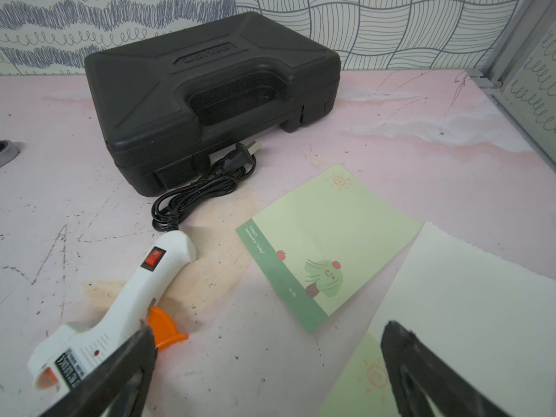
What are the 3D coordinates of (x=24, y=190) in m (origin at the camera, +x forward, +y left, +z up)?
(0.220, 0.254, 0.016)

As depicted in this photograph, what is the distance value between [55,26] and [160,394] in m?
0.51

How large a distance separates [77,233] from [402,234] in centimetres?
27.3

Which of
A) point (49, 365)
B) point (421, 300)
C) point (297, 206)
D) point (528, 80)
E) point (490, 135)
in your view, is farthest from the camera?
point (528, 80)

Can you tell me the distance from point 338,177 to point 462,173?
116mm

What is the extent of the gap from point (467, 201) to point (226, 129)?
0.720 feet

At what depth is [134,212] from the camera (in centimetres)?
20.5

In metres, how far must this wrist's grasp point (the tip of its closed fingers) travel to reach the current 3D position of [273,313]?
0.07

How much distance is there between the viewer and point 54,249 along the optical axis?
0.18 meters

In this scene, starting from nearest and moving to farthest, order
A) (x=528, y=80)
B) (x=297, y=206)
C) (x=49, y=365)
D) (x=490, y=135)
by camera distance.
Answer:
1. (x=49, y=365)
2. (x=297, y=206)
3. (x=490, y=135)
4. (x=528, y=80)

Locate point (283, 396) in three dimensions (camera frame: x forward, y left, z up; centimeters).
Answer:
(13.4, -0.3, -9.9)

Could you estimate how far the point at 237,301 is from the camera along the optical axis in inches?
6.41

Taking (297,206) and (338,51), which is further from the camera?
(338,51)

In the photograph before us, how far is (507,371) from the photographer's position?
0.467 ft

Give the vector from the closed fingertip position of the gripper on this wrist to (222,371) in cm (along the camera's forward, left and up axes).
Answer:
(4.4, 2.9, -4.2)

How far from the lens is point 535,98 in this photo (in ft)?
1.09

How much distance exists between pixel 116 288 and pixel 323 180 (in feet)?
0.62

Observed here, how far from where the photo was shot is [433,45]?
0.35m

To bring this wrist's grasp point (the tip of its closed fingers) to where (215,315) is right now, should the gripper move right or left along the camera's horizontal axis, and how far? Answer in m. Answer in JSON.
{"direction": "left", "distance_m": 0.038}

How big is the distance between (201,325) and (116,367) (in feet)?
0.29

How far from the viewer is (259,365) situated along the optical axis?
142mm

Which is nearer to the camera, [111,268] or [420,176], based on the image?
[111,268]

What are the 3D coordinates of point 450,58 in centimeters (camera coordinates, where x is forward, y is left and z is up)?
(36.7, -26.3, 21.4)

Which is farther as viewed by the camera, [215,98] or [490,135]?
[490,135]

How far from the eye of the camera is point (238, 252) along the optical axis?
184mm

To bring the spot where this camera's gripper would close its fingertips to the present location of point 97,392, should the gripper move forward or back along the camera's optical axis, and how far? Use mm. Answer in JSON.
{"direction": "back", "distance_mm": 33}

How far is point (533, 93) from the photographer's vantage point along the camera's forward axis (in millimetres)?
335
